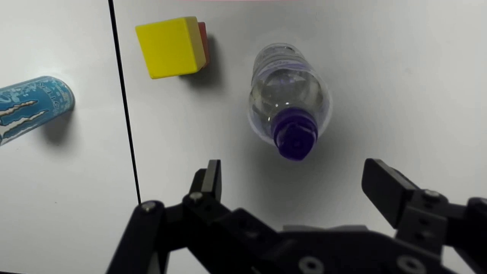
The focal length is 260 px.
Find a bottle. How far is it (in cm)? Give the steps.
Position in the image: (287, 91)
Opposite edges: (257, 134), (312, 69)
Apparent size = sqrt((312 - 257)^2 + (134 - 69)^2) = 85 px
Physical size ≈ 7.2 cm
Depth = focal length * physical size / apparent size = 260 * 7.2 / 85 = 22.0 cm
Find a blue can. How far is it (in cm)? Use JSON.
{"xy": [37, 102], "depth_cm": 36.9}
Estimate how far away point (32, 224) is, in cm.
58.6
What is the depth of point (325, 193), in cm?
48.7
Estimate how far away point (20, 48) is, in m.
0.410
